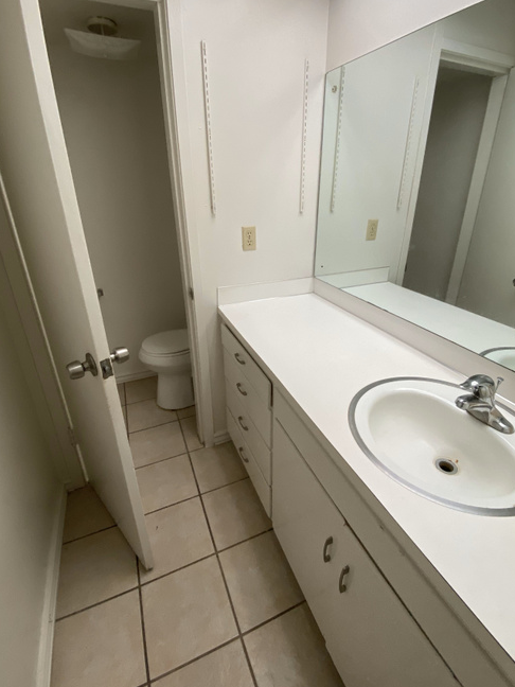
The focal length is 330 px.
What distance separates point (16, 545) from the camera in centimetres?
103

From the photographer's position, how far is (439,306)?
1.12m

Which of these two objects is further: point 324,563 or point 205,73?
point 205,73

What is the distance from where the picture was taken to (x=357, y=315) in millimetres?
1476

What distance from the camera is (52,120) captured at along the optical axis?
2.21 feet

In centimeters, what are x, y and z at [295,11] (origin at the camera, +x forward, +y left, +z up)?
(125, -16, 136)

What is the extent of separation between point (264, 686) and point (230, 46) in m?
2.18

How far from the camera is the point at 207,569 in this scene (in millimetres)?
1340

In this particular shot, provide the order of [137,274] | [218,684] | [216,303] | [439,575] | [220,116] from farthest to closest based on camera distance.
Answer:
1. [137,274]
2. [216,303]
3. [220,116]
4. [218,684]
5. [439,575]

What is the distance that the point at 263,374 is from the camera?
1.16 m

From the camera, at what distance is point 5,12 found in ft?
2.10

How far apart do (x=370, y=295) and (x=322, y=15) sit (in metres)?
1.21

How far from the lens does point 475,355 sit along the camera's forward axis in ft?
3.21

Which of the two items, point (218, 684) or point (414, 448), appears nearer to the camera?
point (414, 448)

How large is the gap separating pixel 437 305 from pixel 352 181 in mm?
740

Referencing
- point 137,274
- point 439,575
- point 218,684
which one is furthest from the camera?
point 137,274

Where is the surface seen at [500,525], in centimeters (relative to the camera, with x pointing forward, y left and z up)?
(60, -44, -32)

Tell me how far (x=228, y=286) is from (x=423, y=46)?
3.76ft

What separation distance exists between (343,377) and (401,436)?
0.22 metres

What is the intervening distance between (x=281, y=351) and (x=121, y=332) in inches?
67.2

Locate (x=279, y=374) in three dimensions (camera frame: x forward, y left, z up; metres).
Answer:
(1.05, -0.07, -0.09)

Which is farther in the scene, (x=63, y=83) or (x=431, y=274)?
(x=63, y=83)

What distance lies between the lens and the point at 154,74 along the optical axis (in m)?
1.97
